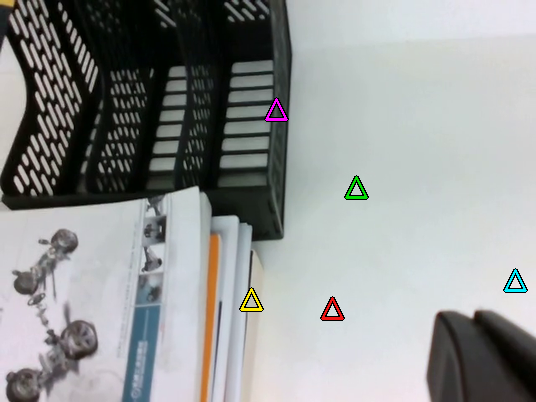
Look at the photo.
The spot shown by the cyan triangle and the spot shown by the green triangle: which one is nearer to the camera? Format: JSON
{"value": "spot shown by the cyan triangle"}

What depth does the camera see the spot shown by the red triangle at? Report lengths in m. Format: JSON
{"value_m": 0.457}

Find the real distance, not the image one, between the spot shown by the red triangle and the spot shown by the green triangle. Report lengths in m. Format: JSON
{"value_m": 0.132}

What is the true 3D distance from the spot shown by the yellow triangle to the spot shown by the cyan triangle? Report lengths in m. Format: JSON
{"value_m": 0.231}

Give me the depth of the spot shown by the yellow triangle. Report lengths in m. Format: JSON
{"value_m": 0.442}

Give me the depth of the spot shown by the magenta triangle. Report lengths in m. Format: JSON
{"value_m": 0.467}

